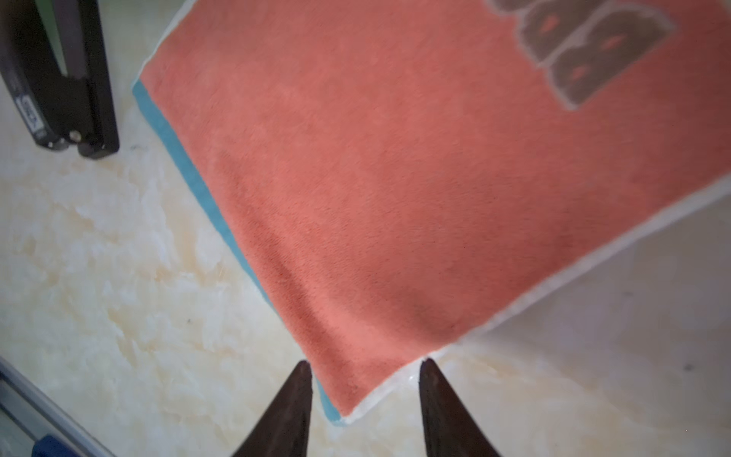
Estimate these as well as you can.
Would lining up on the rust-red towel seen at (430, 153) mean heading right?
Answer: Yes
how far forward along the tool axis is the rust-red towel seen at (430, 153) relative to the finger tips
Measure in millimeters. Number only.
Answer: 78
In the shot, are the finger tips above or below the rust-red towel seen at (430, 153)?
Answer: Below
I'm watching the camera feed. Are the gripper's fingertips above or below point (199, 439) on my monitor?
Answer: Above
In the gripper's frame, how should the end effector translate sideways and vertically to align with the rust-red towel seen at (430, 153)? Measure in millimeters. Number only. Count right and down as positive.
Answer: (38, -60)
